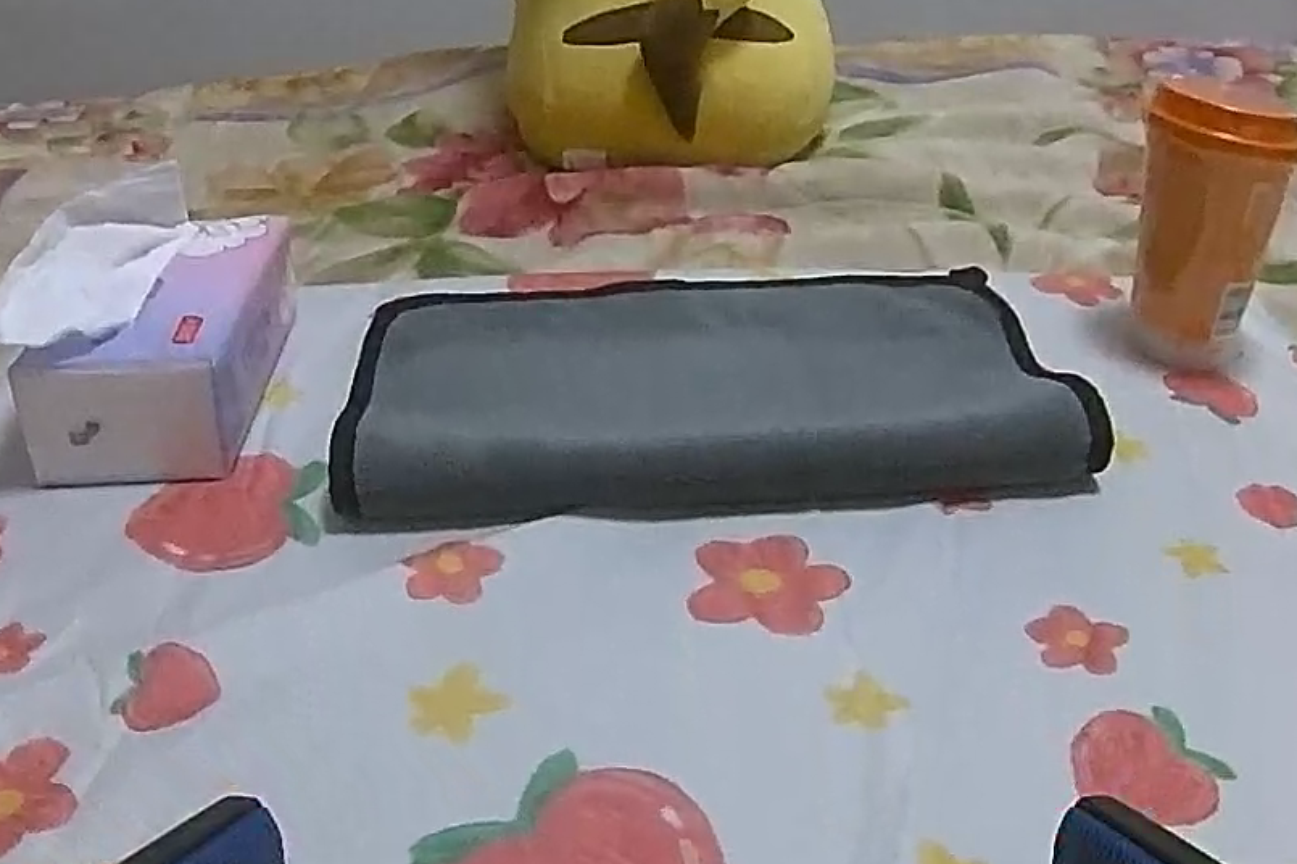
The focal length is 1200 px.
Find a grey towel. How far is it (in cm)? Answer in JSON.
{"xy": [857, 386], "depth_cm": 49.0}
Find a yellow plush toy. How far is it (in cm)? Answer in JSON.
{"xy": [669, 21], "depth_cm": 72.0}
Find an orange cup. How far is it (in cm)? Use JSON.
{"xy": [1225, 145], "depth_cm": 48.0}
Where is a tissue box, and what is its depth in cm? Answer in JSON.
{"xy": [160, 400], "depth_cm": 43.3}
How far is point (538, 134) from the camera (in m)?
0.810
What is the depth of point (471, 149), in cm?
85.6
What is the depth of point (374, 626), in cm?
38.4
